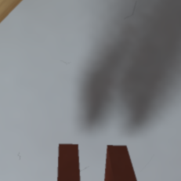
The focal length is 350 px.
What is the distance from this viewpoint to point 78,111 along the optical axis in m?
0.12

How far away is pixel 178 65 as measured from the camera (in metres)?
0.12

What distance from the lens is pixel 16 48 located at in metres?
0.11

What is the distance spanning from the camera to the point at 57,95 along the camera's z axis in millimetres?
121

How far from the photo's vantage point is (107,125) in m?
0.13

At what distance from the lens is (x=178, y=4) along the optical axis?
10.5 centimetres

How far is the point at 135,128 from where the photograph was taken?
0.13m
